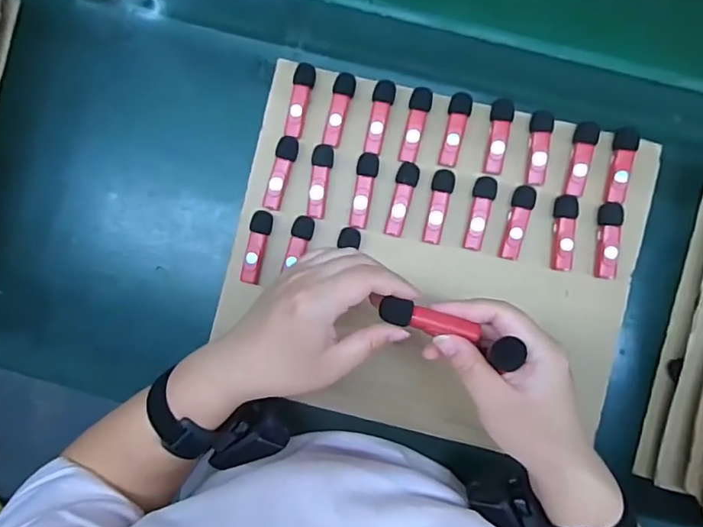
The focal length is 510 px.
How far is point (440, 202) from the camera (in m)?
0.446
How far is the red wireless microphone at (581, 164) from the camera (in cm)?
44.7
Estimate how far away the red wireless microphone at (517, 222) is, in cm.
45.2
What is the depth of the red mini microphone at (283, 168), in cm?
45.7
